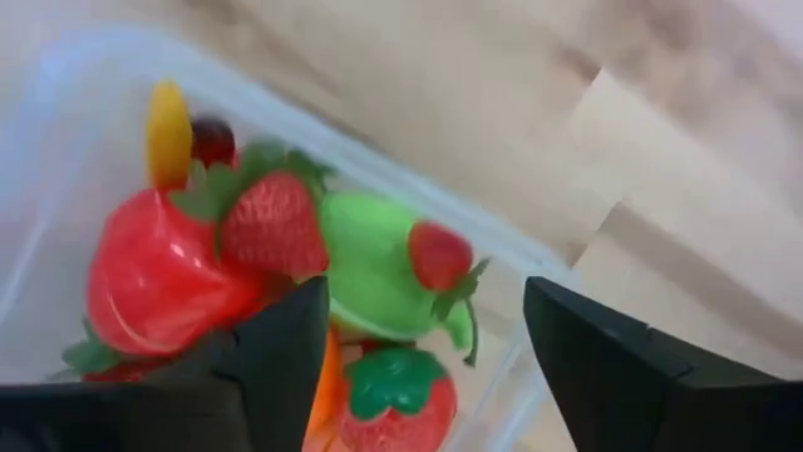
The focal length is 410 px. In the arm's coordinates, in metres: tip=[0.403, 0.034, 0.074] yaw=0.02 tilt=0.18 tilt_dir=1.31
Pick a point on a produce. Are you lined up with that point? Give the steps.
Produce: at (271, 265)
Spot straight below the gripper: (427, 262)
Error right in the image ≈ -0.050 m
Error up in the image ≈ 0.001 m
Image right, in the arm's axes = (cos(yaw), sin(yaw)) = (cos(0.02), sin(0.02)) = (1.000, 0.020)
Image up, in the arm's axes = (-sin(yaw), cos(yaw)) = (-0.020, 1.000)
Move = error right · image right + error up · image up = -0.050 · (1.000, 0.020) + 0.001 · (-0.020, 1.000) = (-0.050, 0.000) m
Goal = tip + move = (0.403, 0.034) + (-0.050, 0.000) = (0.353, 0.034) m
Length of the move = √((-0.050)² + 0.000²) = 0.050 m
Lined up (within 0.02 m)? 0.050 ≥ 0.02, so no
